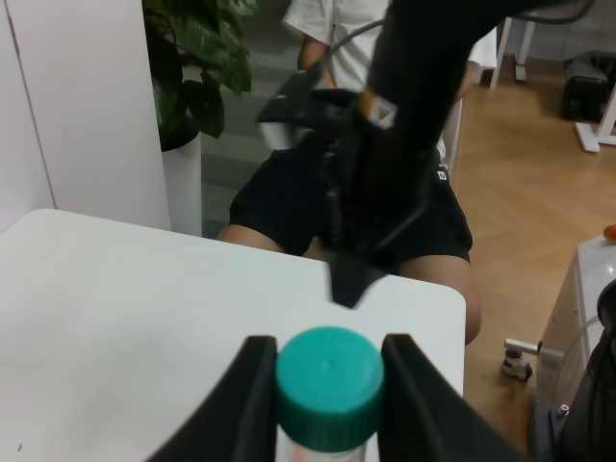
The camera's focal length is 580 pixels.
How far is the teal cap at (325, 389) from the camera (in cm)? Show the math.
Physical size ≈ 1.8 cm
Endpoints: (277, 389), (381, 389)
Apparent size = 381 - 277 = 104 px
Distance from the camera = focal length × physical size / apparent size = 580 × 1.8 / 104 = 10.0 cm
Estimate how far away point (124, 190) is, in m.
0.946
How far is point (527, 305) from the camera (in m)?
1.734
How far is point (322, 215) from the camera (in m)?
1.123
